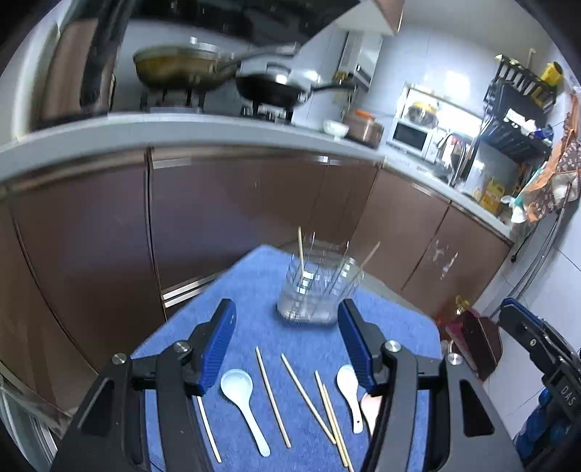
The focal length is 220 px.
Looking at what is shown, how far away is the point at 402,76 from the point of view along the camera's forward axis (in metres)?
1.25

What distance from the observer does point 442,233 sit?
1.00 metres

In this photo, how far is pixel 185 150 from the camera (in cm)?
33.3

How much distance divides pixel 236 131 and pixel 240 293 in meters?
0.34

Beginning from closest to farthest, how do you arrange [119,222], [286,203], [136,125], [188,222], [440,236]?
[136,125]
[119,222]
[188,222]
[286,203]
[440,236]

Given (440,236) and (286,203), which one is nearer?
(286,203)

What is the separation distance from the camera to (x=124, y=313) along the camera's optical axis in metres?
0.38

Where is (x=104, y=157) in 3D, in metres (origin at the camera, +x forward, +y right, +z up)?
(0.226, -0.269, 0.128)

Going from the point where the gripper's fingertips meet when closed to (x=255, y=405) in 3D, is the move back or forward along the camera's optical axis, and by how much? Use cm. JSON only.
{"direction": "forward", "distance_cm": 15.3}

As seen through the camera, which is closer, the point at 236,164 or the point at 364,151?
the point at 236,164

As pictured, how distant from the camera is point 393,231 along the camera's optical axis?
119.4cm

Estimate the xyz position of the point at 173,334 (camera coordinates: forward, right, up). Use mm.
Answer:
(346, -210, -166)

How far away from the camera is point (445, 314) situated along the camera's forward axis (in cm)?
99.9

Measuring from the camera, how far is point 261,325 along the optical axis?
42.8cm

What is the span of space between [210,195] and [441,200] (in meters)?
1.12

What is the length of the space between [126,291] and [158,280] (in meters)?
0.08

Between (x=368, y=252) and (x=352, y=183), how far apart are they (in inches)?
21.61

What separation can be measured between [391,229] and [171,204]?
3.823 feet

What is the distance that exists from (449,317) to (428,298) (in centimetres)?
20.4

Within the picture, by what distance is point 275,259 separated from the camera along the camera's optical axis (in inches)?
24.65

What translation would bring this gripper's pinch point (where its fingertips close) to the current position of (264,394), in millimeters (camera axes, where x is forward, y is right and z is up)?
(173, -37, -211)

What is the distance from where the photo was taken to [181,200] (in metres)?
0.39

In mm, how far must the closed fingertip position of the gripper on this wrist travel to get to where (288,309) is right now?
329

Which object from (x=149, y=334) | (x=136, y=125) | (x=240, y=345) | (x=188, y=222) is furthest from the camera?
(x=149, y=334)

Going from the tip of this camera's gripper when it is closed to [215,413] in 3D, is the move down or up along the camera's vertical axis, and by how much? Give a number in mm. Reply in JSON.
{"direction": "down", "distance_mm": 222}

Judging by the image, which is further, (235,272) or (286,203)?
(286,203)

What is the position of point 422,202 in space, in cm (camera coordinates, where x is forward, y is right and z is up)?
(103.9, 73.2, 22.5)
